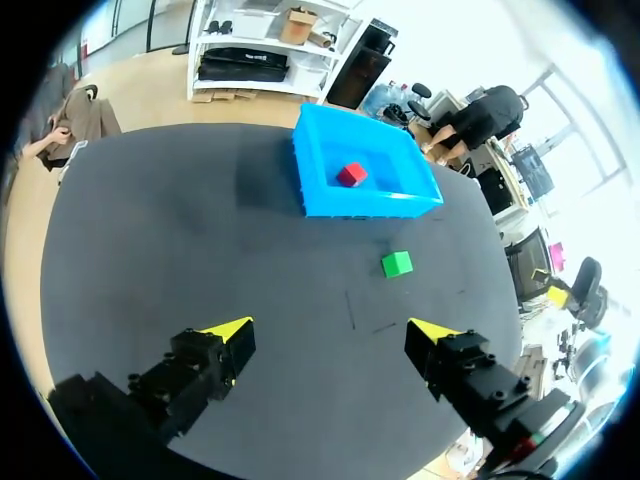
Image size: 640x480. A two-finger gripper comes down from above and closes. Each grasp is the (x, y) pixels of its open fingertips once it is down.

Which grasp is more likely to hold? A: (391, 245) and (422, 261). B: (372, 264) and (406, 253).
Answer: B

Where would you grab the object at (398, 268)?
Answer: [[385, 244], [399, 289]]

